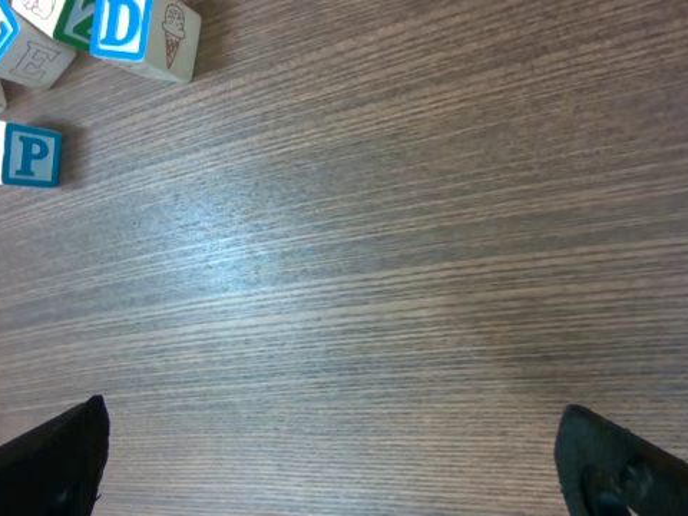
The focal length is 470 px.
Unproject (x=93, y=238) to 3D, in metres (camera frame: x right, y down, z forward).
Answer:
(-0.128, -0.010, 0.234)

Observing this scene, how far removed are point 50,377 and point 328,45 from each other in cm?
22.7

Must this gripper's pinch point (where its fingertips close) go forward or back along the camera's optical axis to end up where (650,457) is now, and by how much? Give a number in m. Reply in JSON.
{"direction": "back", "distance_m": 0.024}

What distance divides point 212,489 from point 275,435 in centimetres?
4.7

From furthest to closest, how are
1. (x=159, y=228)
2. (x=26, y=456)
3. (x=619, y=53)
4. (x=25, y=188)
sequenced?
(x=25, y=188), (x=159, y=228), (x=619, y=53), (x=26, y=456)

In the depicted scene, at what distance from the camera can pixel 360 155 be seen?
185 millimetres

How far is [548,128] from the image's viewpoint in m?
0.16

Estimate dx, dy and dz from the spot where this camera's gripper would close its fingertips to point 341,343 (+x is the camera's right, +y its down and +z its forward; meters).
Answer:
(0.002, 0.001, 0.098)

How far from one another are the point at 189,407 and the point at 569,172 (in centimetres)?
19.1

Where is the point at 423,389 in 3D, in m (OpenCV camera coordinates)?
(0.031, 0.051, 0.182)

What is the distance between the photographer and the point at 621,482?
7.6cm

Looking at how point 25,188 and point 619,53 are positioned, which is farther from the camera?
point 25,188

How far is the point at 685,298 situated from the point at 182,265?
0.20 meters

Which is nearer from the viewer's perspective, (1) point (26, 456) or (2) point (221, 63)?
(1) point (26, 456)

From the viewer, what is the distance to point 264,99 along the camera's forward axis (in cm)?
19.8

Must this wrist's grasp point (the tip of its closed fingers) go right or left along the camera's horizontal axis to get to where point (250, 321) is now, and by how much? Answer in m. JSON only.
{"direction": "left", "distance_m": 0.039}

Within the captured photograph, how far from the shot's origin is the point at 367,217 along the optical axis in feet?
0.61

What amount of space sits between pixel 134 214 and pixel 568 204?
0.19 metres

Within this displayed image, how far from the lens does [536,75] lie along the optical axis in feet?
0.53

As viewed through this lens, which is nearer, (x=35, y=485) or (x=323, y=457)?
(x=35, y=485)

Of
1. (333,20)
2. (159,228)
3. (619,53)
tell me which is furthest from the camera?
(159,228)

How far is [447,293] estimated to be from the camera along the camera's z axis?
0.581ft

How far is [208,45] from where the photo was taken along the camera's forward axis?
20.6 centimetres

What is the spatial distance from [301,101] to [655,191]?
0.436 ft

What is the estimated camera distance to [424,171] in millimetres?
177

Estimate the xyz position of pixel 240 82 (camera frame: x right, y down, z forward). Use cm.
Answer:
(-4.5, -7.7, 20.1)

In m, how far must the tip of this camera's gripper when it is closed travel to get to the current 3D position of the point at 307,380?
0.11
